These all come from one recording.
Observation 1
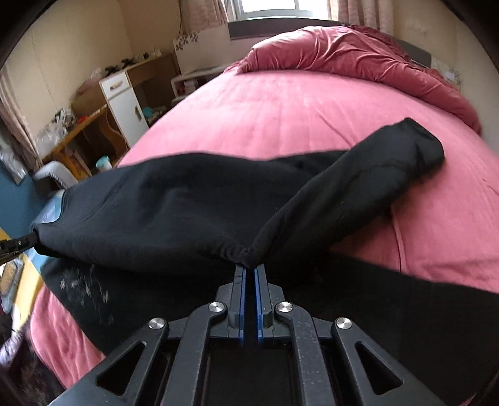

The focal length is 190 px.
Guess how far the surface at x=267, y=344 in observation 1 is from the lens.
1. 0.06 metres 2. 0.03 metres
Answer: 1
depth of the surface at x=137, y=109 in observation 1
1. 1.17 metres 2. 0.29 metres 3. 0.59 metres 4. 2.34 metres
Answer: 1
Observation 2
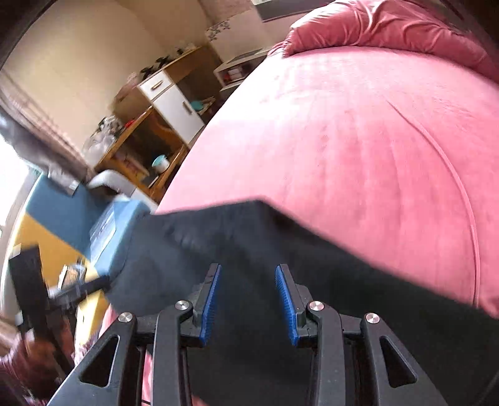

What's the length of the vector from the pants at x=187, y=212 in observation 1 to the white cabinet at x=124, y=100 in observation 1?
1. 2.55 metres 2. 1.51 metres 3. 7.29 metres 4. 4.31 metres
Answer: 2
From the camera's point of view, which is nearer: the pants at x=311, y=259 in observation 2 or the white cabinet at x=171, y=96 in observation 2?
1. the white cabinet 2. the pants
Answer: 2
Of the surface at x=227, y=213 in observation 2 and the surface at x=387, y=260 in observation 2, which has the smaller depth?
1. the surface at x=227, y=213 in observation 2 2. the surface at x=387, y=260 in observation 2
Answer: 2
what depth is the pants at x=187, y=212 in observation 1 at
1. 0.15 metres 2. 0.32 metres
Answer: 1
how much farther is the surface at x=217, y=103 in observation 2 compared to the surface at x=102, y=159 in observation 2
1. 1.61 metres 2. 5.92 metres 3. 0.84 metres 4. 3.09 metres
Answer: 3
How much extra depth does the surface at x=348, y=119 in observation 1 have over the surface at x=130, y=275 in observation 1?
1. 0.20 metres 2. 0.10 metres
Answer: 1
